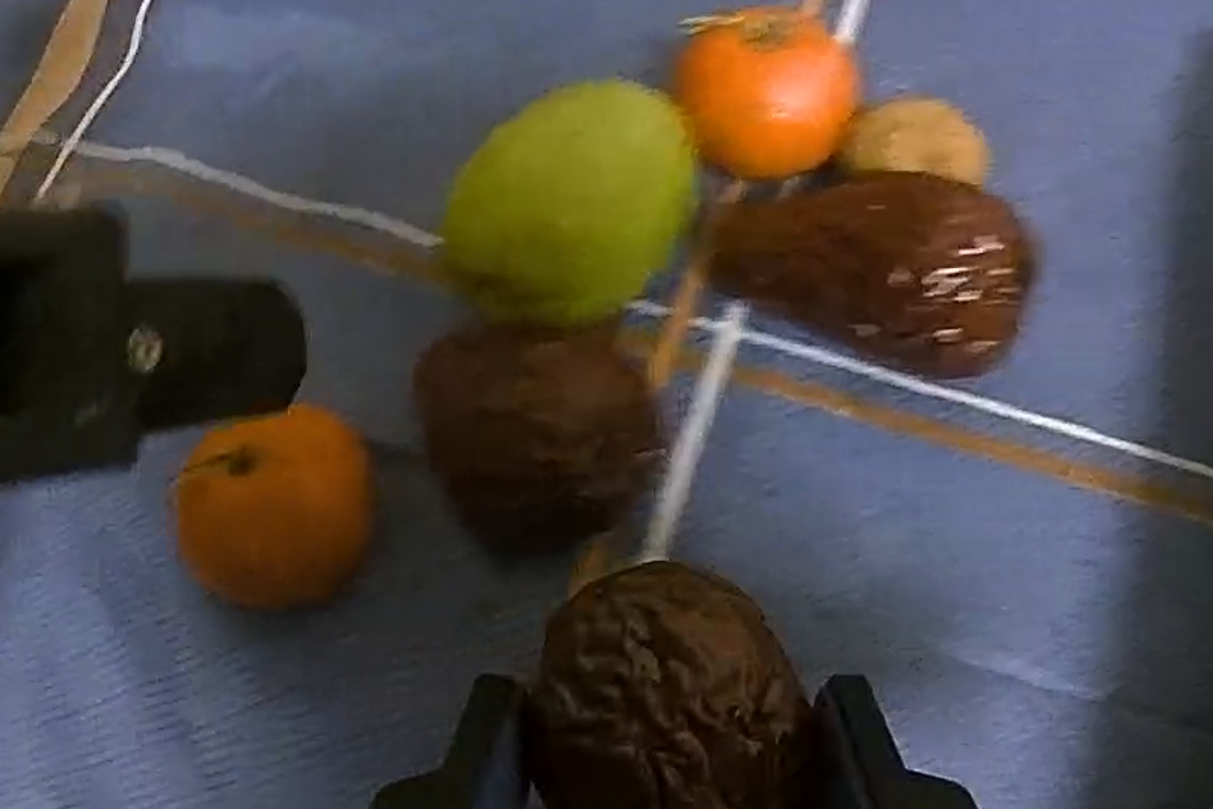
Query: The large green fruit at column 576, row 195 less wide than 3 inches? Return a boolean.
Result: True
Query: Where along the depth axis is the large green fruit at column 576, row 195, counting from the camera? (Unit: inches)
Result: Around 5.7 inches.
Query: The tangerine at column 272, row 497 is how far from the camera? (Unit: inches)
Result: Around 5.5 inches.
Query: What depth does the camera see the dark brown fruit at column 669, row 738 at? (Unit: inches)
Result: Around 4.1 inches.
